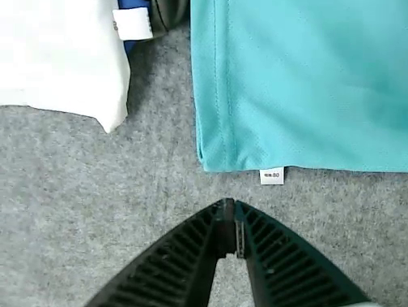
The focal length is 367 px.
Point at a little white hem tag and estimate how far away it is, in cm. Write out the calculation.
Pixel: (271, 176)
Opposite edges: (260, 176), (283, 176)
Apparent span = 283 − 260 = 23 px
Real span ≈ 1.4 cm
Distance = focal length × real span / apparent span = 367 × 1.4 / 23 = 22.3 cm
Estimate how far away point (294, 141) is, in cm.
21.4
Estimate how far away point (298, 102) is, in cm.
20.9
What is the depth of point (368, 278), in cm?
23.4
